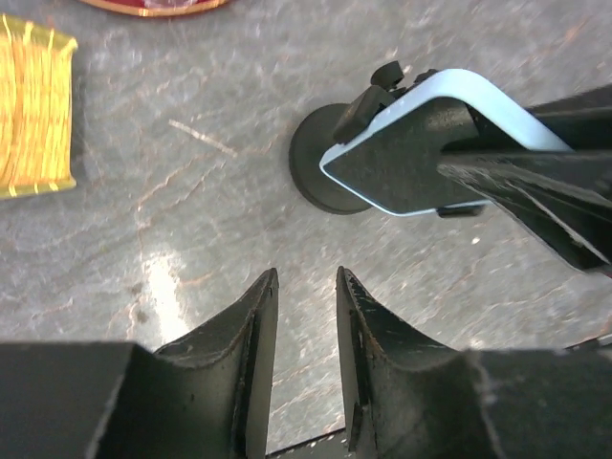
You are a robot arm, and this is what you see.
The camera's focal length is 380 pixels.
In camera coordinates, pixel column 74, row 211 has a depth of 33.3 centimeters.
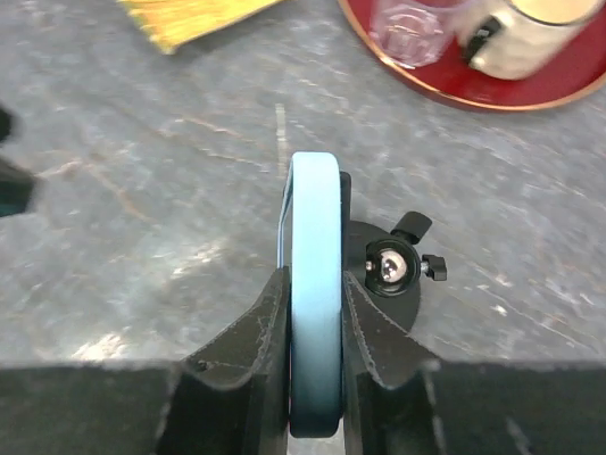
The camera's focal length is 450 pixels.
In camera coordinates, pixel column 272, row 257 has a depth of 36.2 centimeters.
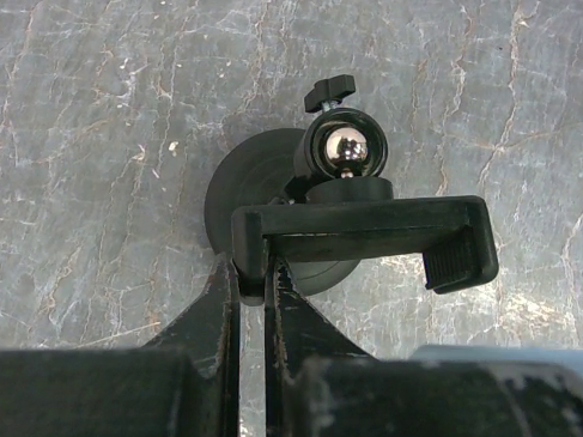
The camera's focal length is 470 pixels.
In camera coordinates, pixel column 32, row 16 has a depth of 34.4 centimeters.
